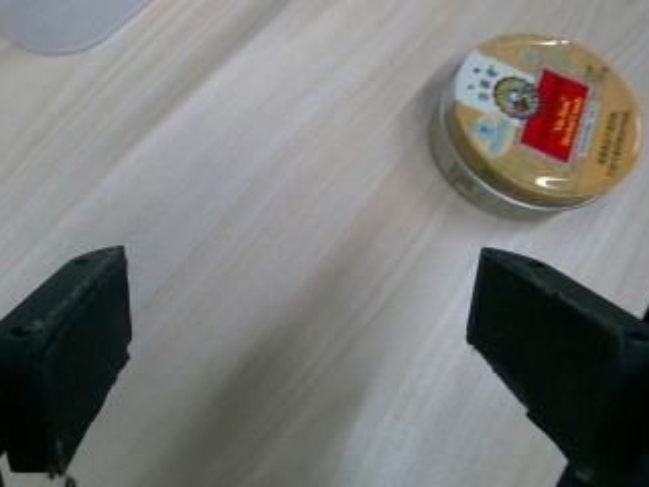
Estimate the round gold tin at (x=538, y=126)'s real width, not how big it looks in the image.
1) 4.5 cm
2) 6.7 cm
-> 2) 6.7 cm
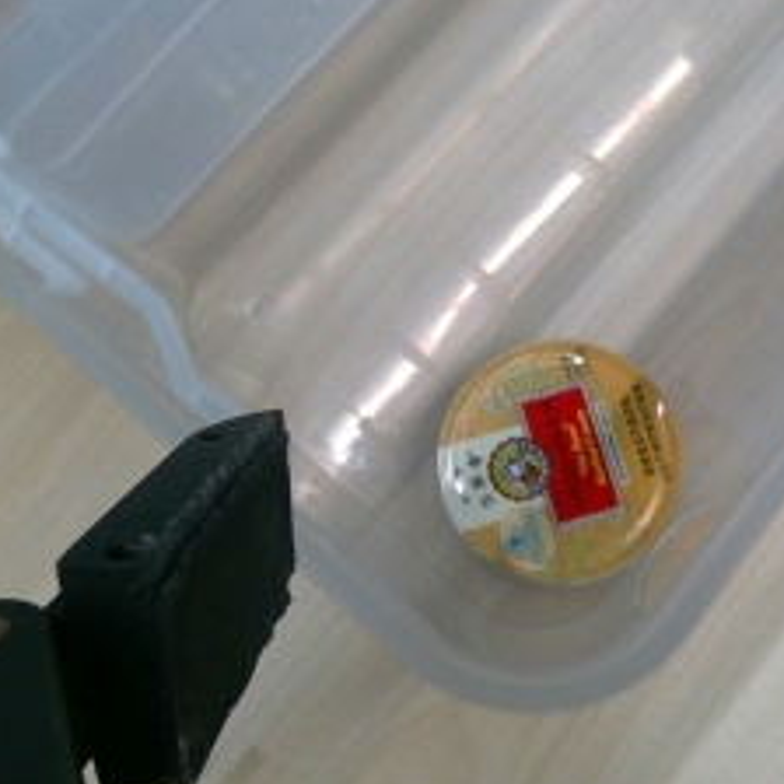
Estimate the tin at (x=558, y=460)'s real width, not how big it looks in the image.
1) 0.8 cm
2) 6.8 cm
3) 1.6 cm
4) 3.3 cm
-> 2) 6.8 cm
